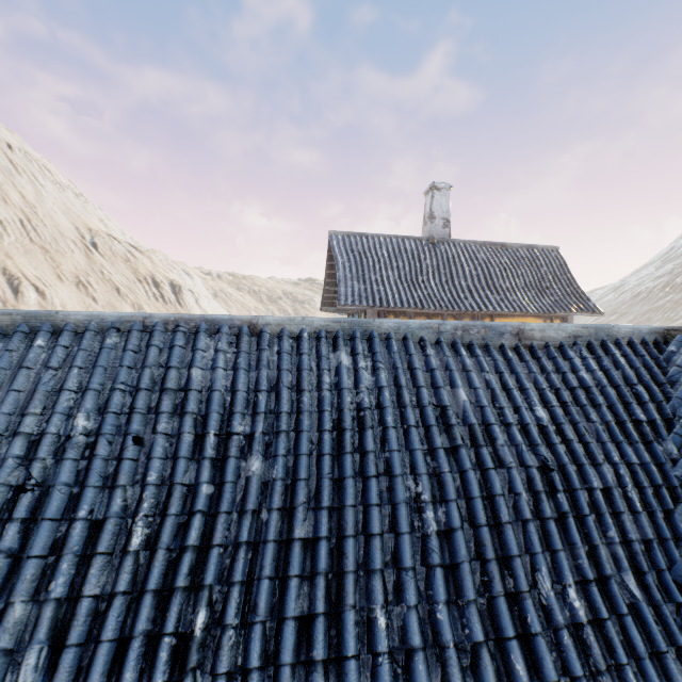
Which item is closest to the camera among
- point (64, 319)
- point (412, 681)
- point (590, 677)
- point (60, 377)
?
point (412, 681)

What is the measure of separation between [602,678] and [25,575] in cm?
366

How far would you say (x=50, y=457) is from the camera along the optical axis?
2455mm

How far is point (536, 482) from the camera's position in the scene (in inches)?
112

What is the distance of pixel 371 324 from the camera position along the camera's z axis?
3.54 m

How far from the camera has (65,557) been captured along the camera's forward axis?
2.13m

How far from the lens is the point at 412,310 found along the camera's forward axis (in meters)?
11.8

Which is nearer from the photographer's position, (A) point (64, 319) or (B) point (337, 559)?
(B) point (337, 559)

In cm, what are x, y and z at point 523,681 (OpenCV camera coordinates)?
(113, 211, 212)

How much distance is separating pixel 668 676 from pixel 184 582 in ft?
10.7

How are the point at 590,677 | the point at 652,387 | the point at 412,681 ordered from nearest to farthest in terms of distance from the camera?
the point at 412,681
the point at 590,677
the point at 652,387

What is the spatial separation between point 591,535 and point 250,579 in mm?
2642

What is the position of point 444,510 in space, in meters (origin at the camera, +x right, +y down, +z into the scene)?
(0.81, 1.33, 2.67)

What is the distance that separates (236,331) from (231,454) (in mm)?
1181

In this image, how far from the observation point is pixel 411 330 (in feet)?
11.9

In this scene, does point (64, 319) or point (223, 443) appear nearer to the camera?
point (223, 443)

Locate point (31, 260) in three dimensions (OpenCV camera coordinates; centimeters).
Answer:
(-4394, -1142, 4841)

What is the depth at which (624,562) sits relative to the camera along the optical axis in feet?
8.71

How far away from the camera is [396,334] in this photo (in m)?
3.58

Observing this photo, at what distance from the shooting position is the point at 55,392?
9.02 feet

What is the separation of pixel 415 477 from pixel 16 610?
2638mm

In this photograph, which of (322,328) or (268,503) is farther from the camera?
(322,328)

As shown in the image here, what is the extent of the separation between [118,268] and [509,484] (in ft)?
238
